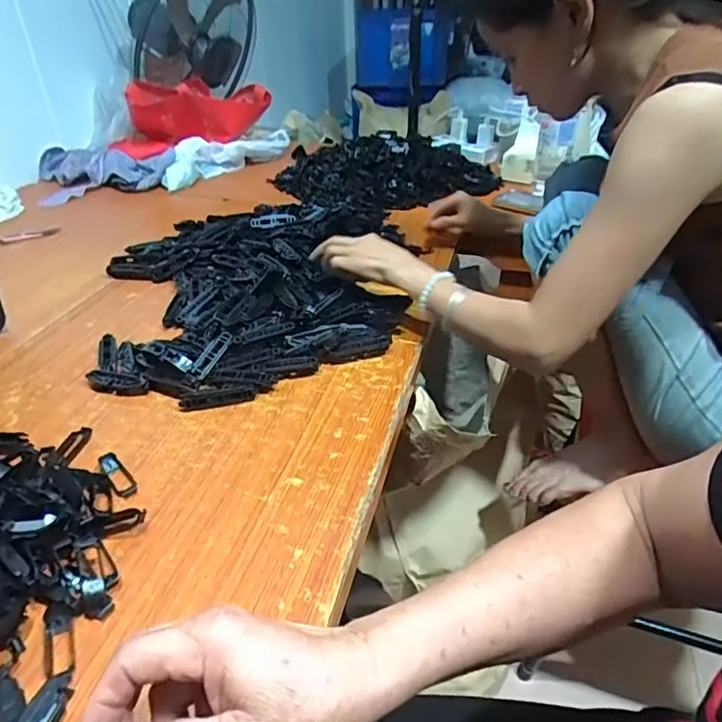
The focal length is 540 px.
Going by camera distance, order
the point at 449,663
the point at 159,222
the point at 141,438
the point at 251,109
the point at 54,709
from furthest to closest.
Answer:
the point at 251,109, the point at 159,222, the point at 141,438, the point at 54,709, the point at 449,663

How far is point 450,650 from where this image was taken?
0.28 m

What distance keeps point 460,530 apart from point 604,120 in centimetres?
111.2

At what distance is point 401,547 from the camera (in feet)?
2.62

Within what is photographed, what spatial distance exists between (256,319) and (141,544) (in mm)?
309

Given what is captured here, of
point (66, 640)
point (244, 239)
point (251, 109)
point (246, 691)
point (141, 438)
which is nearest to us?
point (246, 691)

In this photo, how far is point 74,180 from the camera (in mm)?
1167

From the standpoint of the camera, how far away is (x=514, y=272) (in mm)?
1073

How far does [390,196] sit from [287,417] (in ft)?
2.13

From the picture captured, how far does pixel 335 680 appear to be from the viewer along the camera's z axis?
255mm

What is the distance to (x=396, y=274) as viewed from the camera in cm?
68.4

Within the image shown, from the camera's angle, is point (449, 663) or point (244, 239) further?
point (244, 239)

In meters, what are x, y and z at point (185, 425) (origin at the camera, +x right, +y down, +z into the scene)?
(-0.182, 0.067, 0.564)

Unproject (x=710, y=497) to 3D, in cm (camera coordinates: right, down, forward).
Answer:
(18.6, 7.2, 28.9)

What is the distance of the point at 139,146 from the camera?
4.175ft

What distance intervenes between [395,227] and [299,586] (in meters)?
0.69

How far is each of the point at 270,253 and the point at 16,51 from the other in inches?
36.52

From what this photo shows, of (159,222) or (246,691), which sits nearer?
(246,691)

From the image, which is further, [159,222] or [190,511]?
[159,222]

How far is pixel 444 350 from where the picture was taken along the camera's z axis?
100.0cm

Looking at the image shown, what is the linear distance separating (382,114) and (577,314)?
220.4 centimetres

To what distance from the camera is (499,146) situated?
4.177 feet

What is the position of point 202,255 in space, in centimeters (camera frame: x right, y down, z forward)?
(-24.5, -16.3, 84.1)
